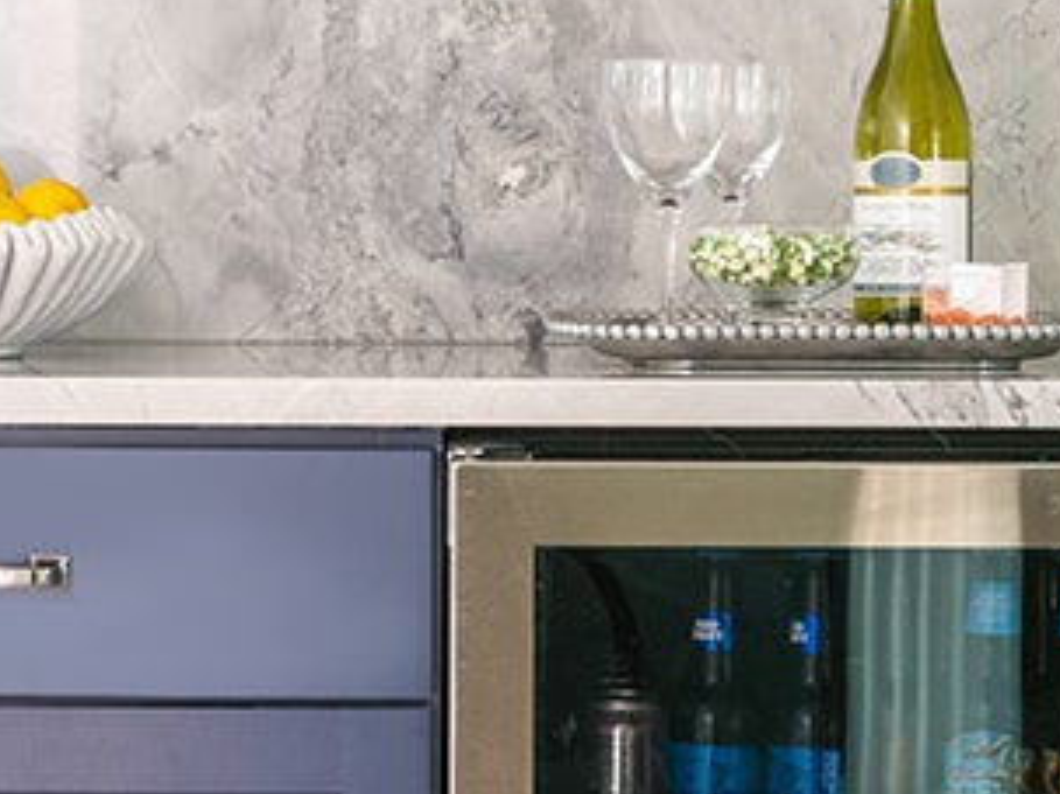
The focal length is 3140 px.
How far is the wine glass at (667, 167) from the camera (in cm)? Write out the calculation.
Edge pixels: (689, 60), (667, 307)
Physical size ~ 19.2 cm
Apparent size = sqrt((689 - 667)**2 + (307 - 60)**2) = 248 px
Depth = focal length * physical size / apparent size = 3140 * 19.2 / 248 = 243.1 cm
